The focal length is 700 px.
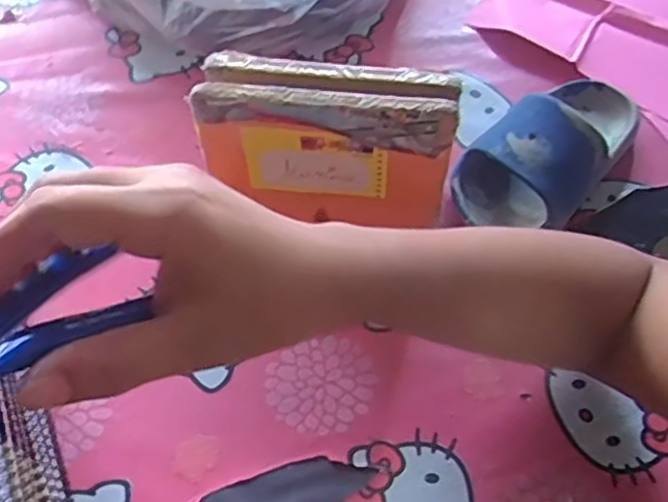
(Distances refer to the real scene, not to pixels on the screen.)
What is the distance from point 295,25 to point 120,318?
37.1cm

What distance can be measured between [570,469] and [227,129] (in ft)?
0.937

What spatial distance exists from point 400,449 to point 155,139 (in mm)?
294

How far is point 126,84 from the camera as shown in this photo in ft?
1.869

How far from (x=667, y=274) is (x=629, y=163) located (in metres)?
0.193

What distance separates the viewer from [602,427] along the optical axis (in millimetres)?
414

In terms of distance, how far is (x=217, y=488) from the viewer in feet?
1.301

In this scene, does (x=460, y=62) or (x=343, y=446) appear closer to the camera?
(x=343, y=446)

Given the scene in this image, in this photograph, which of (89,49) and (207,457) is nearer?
(207,457)

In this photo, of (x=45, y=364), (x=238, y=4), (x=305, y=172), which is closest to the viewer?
(x=45, y=364)

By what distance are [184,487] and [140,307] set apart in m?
0.191

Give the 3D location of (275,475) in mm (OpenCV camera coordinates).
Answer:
(-34, 129, 401)

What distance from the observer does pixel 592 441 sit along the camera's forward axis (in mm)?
411

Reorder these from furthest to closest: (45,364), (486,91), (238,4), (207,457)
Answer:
(486,91)
(238,4)
(207,457)
(45,364)

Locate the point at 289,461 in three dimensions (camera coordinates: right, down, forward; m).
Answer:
(-0.026, 0.122, 0.404)

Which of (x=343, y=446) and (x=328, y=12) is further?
(x=328, y=12)

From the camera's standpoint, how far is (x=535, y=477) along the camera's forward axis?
1.307ft

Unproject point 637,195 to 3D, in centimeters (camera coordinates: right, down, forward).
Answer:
(22.3, -4.1, 51.1)

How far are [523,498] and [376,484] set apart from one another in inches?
3.27

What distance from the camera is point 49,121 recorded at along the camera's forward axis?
21.55 inches

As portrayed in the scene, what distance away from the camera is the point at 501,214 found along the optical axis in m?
0.488

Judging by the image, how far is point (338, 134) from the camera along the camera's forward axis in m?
0.422

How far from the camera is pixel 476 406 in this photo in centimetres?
42.1
